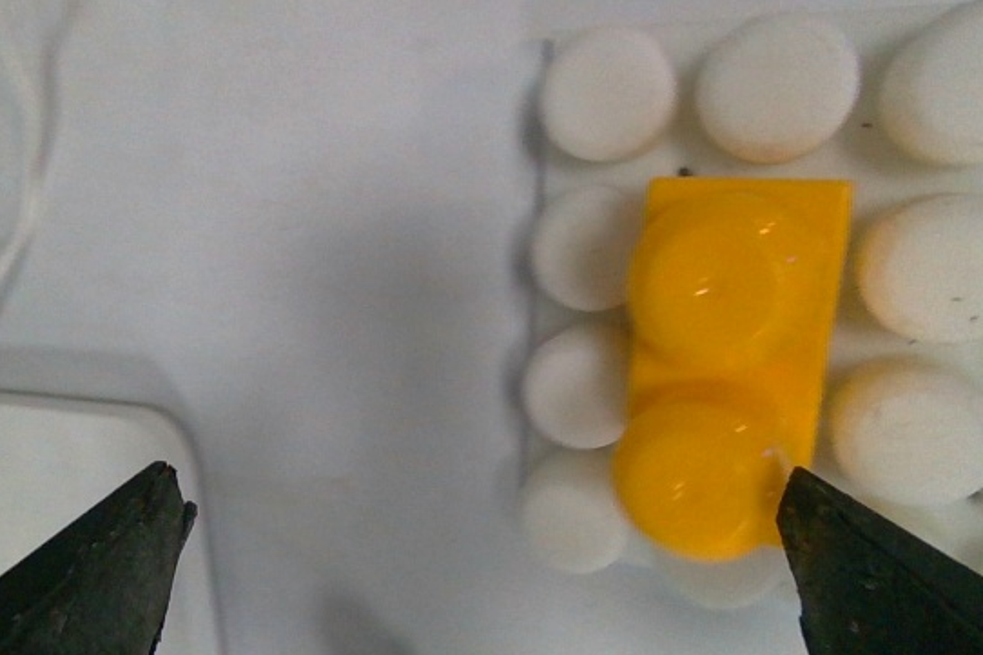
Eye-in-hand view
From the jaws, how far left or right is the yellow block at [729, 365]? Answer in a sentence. It's 4.3 cm right.
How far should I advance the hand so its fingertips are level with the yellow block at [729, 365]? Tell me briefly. Something like 2.1 cm.
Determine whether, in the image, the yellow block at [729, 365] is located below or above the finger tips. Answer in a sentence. In the image, the yellow block at [729, 365] is above the finger tips.
